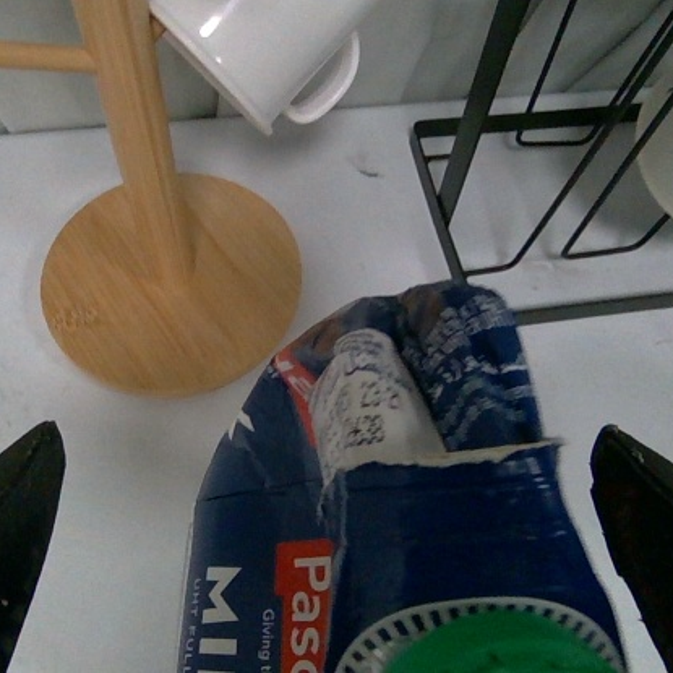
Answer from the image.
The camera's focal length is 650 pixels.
Where does the green cap at (x=500, y=641) sit, left or right, with respect to the gripper?
a) right b) left
=> a
tcp to the wooden mug tree at (x=171, y=276) along the approach axis, how far
a) 10 inches b) 7 inches c) 20 inches d) 14 inches
=> b
Gripper pointing at the wooden mug tree at (x=171, y=276) with under 2 inches of offset from its axis?
a) Yes b) No
=> b
